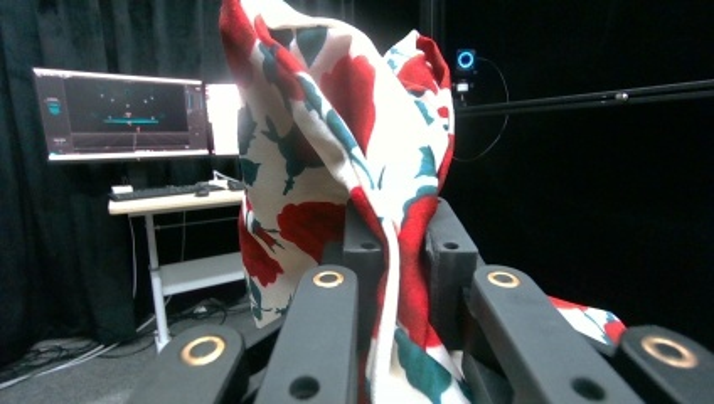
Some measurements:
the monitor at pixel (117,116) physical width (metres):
0.344
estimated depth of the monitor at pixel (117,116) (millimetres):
1465
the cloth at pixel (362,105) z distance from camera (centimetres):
10.0
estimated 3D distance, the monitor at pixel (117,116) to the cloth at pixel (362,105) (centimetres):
170.7
